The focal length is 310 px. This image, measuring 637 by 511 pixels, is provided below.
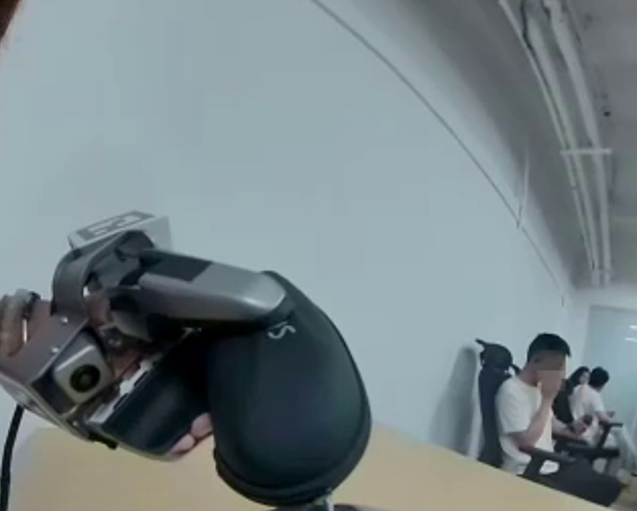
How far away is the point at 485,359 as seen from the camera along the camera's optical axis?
1.400m

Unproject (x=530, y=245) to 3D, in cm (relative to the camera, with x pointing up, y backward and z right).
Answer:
(17.3, -228.2, 172.7)

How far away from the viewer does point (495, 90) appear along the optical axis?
200.5cm

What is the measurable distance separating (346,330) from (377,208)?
0.459 m

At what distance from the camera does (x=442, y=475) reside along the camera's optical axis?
1.773 ft

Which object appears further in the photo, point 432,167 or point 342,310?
point 432,167

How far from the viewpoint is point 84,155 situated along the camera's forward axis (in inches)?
23.78

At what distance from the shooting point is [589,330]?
144.02 inches

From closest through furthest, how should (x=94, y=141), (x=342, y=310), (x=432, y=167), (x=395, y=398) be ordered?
(x=94, y=141), (x=342, y=310), (x=395, y=398), (x=432, y=167)

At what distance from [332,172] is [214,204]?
411 mm

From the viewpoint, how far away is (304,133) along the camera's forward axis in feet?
3.168

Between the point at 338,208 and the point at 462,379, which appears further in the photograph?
the point at 462,379

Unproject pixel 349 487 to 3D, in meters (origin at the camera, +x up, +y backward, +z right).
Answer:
(-0.422, -0.454, 0.055)

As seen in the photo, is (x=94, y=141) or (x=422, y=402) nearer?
(x=94, y=141)

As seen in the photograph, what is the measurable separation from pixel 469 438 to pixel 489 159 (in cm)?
176.4

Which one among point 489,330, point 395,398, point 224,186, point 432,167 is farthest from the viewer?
point 489,330

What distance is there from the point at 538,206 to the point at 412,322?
2135 millimetres

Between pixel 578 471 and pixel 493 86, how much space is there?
2422mm

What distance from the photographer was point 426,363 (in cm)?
127.7

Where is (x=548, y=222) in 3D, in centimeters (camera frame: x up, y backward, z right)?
(45.2, -270.2, 225.1)

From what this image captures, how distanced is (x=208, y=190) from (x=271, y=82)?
1.300 feet

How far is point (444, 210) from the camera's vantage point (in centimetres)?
142.8

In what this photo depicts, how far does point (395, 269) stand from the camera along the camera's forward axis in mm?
1177
